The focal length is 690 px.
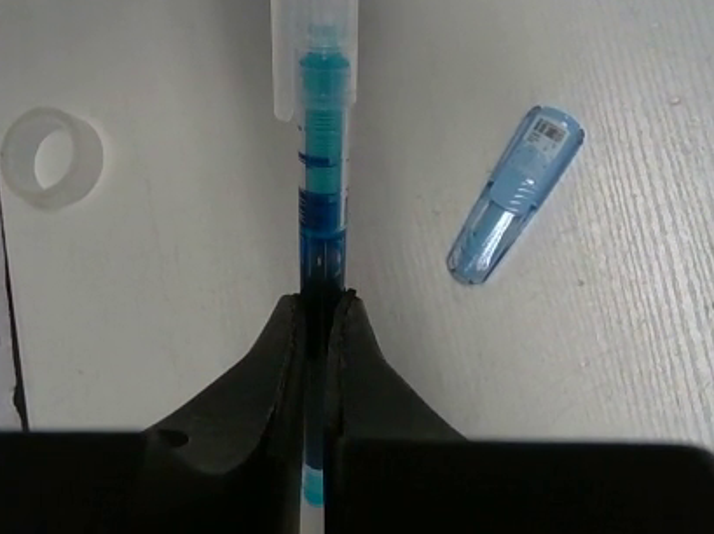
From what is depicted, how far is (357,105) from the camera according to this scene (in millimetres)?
332

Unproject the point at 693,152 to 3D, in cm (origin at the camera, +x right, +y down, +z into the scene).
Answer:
(14.5, -4.9, 29.1)

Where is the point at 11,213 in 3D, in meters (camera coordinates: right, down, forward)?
(-0.194, -0.030, 0.380)

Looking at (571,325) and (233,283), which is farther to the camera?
(233,283)

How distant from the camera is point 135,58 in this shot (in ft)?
1.202

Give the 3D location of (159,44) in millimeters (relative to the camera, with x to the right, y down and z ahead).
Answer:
(-106, -120, 363)

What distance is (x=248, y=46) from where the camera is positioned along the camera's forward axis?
349 mm

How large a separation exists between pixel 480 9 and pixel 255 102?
12.0 cm

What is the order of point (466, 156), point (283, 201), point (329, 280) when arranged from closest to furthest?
point (329, 280), point (466, 156), point (283, 201)

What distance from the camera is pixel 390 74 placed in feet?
1.078

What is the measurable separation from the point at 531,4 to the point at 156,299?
0.770ft

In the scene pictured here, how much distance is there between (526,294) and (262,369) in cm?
22.2

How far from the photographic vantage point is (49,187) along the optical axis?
1.158 ft

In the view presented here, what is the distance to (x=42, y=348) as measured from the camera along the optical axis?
1.208ft

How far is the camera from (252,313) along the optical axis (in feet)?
1.111

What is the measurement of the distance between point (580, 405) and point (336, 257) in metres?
0.197

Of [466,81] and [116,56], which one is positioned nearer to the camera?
[466,81]

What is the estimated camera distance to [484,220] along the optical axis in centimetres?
30.1

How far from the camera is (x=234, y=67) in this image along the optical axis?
35.0 centimetres

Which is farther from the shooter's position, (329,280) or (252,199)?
(252,199)

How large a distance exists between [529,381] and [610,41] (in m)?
0.157

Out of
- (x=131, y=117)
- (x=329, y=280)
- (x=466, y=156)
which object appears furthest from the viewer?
(x=131, y=117)

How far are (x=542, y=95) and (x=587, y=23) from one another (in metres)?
0.038
